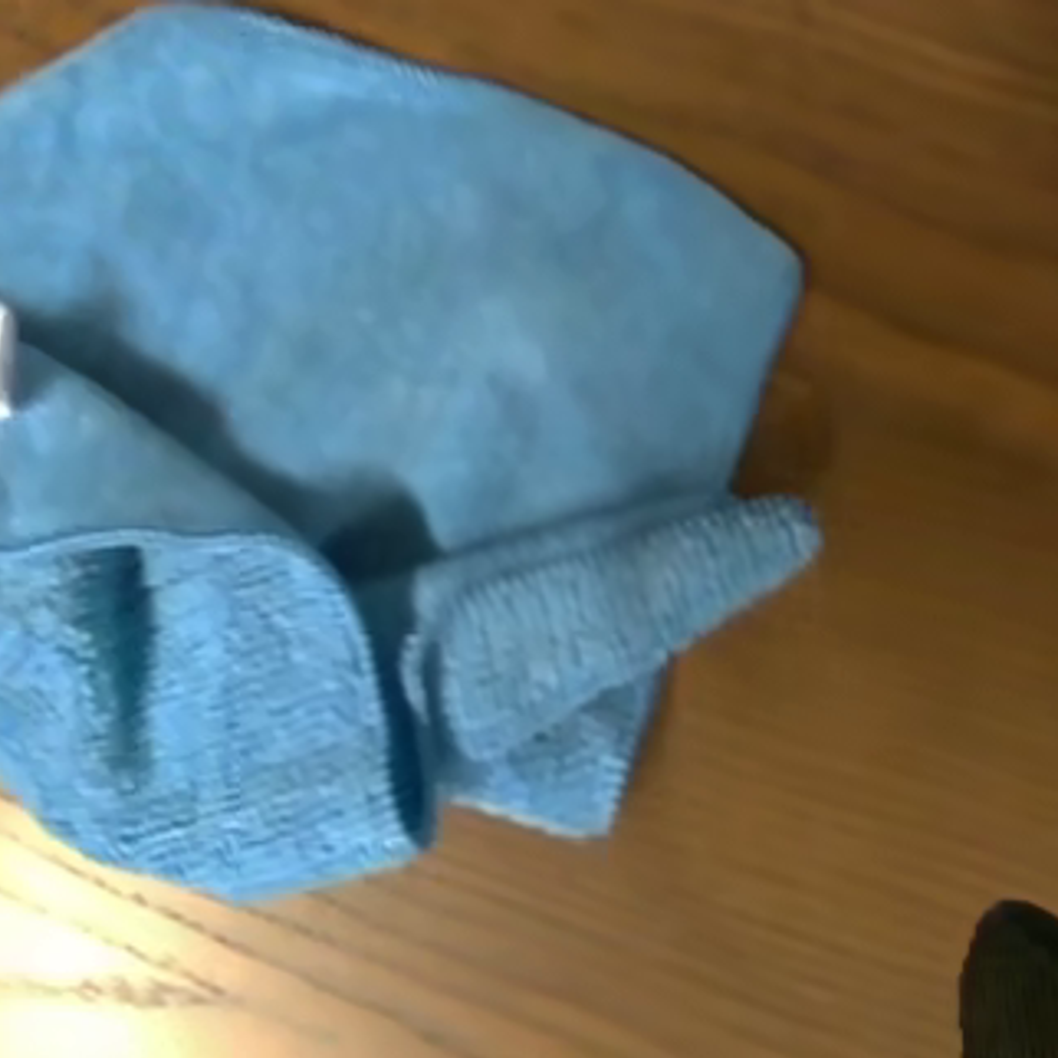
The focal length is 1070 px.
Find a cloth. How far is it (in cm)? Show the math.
Location: (287, 428)
Edge pixels: (7, 790), (485, 82)
Size in the image = sqrt((485 - 7)^2 + (790 - 82)^2) = 854 px
Physical size ≈ 19.7 cm
Distance from the camera = focal length * physical size / size in the image = 1070 * 19.7 / 854 = 24.7 cm
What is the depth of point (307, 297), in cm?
25.3
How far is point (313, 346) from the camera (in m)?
0.253
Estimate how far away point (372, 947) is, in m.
0.251
